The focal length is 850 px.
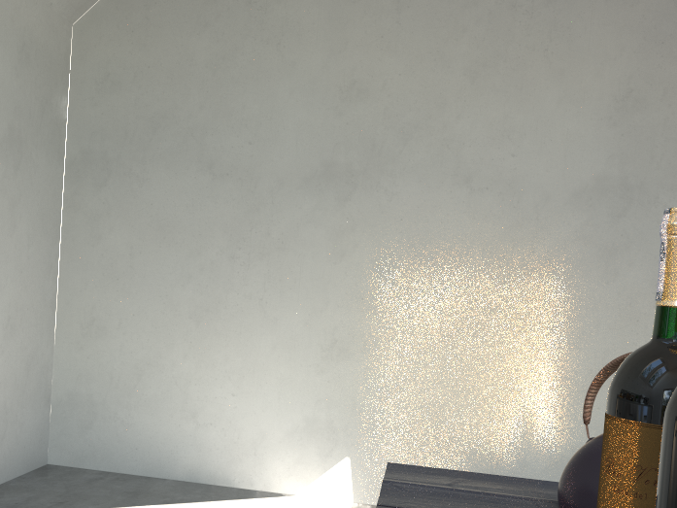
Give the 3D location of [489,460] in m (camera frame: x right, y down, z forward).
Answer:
(0.73, 1.02, 4.18)

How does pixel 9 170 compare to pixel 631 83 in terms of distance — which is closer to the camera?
pixel 9 170

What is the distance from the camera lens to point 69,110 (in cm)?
450

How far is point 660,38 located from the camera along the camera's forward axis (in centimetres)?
421

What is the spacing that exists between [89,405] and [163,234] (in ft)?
3.30

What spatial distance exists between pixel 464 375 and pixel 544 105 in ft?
4.44

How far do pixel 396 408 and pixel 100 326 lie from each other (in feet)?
5.29

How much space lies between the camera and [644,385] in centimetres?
65

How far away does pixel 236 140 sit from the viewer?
4.40 metres

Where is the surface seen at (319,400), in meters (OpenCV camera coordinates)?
(-0.11, 0.75, 4.28)

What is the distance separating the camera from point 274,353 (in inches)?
170

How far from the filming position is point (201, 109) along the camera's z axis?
4.43m

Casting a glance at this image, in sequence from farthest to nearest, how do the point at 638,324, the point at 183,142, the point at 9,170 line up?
the point at 183,142 → the point at 638,324 → the point at 9,170

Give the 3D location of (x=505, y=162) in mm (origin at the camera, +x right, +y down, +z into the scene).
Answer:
(805, -433, 4251)

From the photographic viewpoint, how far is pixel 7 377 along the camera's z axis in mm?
3936

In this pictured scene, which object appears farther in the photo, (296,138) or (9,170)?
(296,138)

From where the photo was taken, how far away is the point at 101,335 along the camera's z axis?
4423mm

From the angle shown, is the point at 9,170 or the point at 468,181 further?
the point at 468,181

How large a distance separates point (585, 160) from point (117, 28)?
8.06 feet

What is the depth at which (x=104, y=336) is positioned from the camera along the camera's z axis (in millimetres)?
4419

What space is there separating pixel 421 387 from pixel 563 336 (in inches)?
28.5

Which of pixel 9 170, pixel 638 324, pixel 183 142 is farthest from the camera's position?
pixel 183 142

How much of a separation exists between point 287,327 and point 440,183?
1051mm
